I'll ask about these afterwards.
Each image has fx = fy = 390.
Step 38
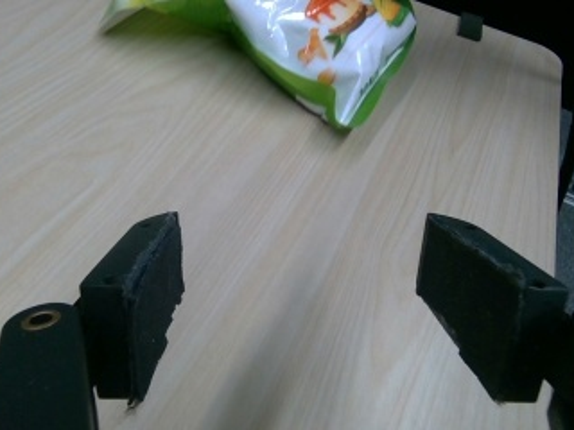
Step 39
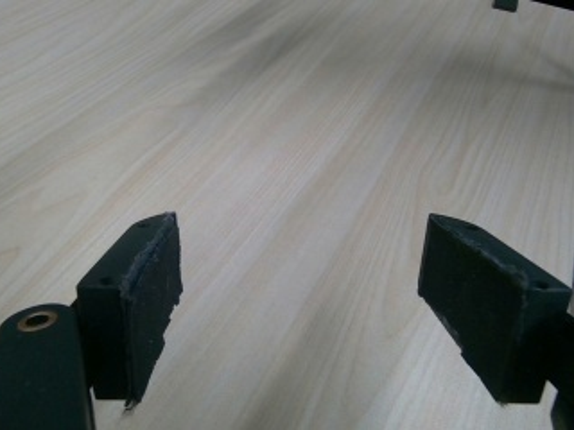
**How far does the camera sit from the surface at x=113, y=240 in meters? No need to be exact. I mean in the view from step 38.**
About 0.17 metres

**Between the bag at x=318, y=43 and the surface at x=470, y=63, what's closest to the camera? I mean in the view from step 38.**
The bag at x=318, y=43

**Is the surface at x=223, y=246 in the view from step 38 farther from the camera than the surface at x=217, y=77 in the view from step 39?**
No

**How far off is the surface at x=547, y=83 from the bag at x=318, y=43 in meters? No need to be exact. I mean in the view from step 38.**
About 0.22 metres

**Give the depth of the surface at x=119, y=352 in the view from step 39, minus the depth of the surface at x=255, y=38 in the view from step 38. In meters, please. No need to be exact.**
-0.16 metres

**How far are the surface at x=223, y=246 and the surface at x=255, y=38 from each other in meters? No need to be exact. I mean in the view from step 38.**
About 0.13 metres

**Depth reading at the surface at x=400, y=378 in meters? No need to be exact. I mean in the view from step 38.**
About 0.16 metres

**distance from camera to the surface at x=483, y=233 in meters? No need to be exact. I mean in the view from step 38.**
About 0.09 metres

